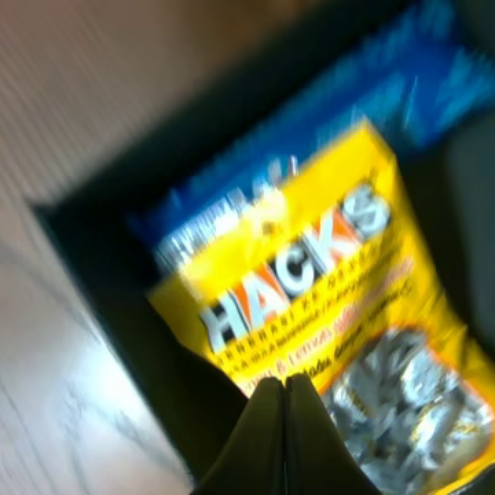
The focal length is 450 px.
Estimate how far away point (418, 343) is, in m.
0.176
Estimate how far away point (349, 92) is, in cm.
16.9
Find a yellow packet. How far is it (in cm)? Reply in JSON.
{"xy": [307, 296], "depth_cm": 17.3}
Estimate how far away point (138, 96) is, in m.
0.235
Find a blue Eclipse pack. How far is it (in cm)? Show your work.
Location: (411, 81)
Opposite edges: (136, 233), (468, 49)
Apparent size = sqrt((468 - 136)^2 + (233 - 49)^2) = 380 px
Real size ≈ 15.2 cm
Distance from the camera = focal length * real size / apparent size = 450 * 15.2 / 380 = 18.0 cm
